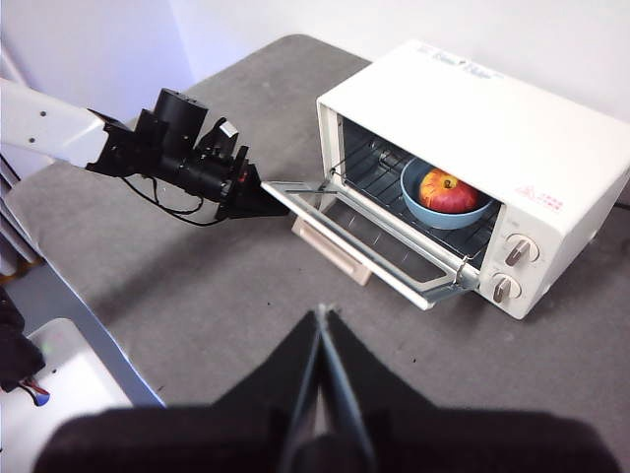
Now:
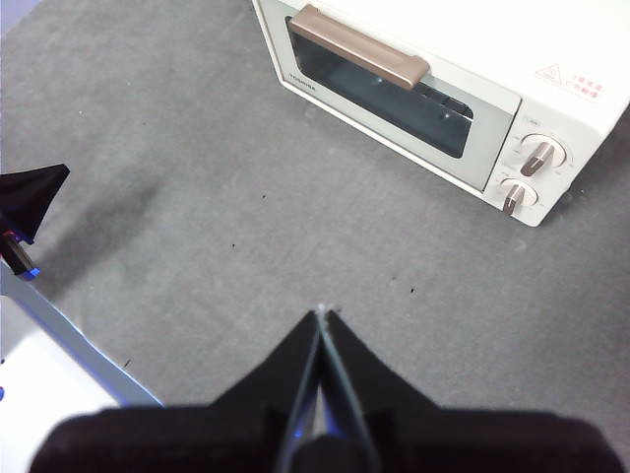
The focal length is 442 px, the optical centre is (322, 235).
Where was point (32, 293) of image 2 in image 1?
[93, 319]
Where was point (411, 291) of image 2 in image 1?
[414, 361]
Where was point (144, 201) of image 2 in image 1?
[201, 260]
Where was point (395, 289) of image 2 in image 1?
[399, 357]
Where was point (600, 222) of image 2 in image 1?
[577, 327]
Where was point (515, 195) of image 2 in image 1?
[503, 285]
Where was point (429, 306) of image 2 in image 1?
[428, 376]
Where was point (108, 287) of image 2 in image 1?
[158, 323]
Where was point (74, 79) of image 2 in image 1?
hidden
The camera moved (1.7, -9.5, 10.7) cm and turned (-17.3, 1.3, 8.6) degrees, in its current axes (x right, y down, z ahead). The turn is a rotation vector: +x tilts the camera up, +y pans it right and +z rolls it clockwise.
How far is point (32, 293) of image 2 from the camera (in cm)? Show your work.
Match in image 1: (93, 319)
Lens distortion: small
Corrected for the turn = (93, 319) rotated by (17.3, -1.3, -8.6) degrees = (91, 219)
Shift in y = 219 − 293 = -74 px
Pixels from centre = 219 − 235 = -16 px
Depth = (focal length × move down − pixels from centre × move ahead) ÷ shift = (442 × (-9.5) − (-16) × 10.7) ÷ (-74) = (-4199 − (-171.2)) ÷ (-74) = -4027.8 ÷ (-74) = 54.4 cm
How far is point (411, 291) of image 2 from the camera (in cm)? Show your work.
Match in image 1: (414, 361)
Lens distortion: small
Corrected for the turn = (414, 361) rotated by (17.3, -1.3, -8.6) degrees = (408, 211)
Shift in y = 211 − 291 = -80 px
Pixels from centre = 211 − 235 = -24 px
Depth = (focal length × move down − pixels from centre × move ahead) ÷ shift = (442 × (-9.5) − (-24) × 10.7) ÷ (-80) = (-4199 − (-256.8)) ÷ (-80) = -3942.2 ÷ (-80) = 49.3 cm
